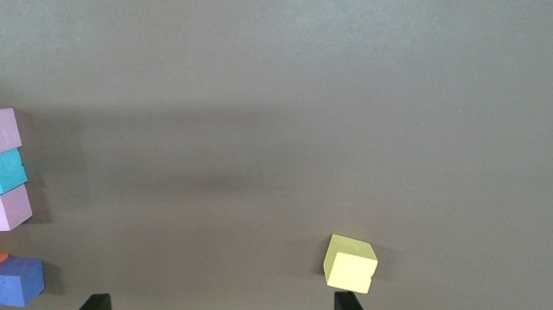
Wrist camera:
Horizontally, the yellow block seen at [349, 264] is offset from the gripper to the right.
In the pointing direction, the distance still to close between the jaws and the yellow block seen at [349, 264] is 37.9 centimeters.
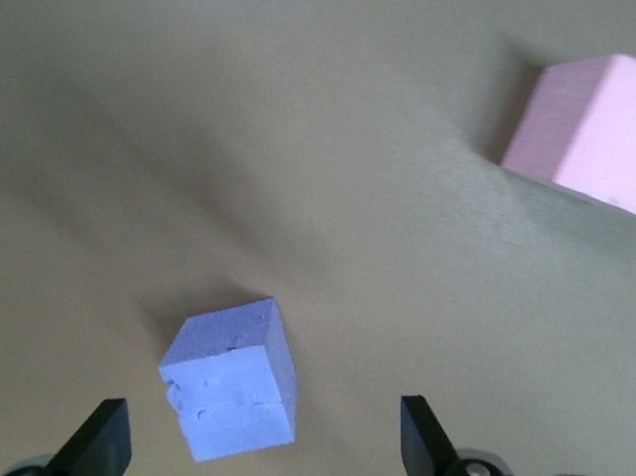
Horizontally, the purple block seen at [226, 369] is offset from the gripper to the left.
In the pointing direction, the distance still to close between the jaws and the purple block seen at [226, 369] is 7.4 centimeters.
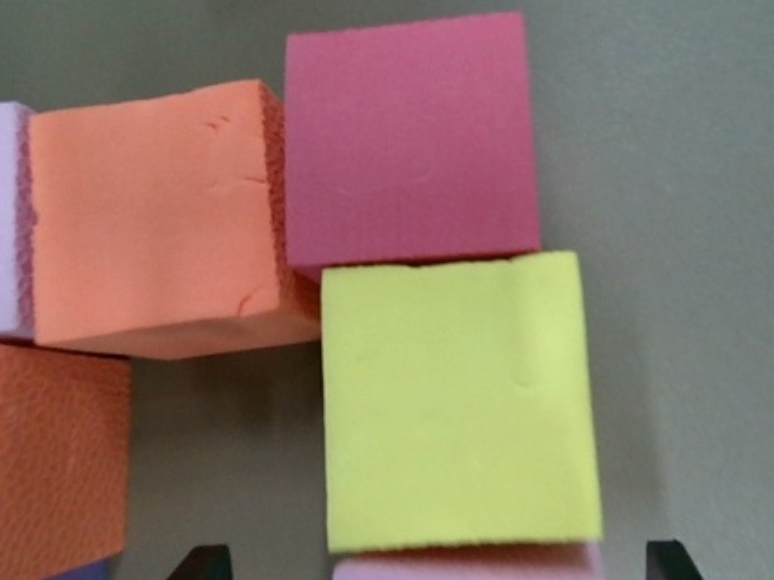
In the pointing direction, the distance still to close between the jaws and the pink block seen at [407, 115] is 1.3 centimeters.
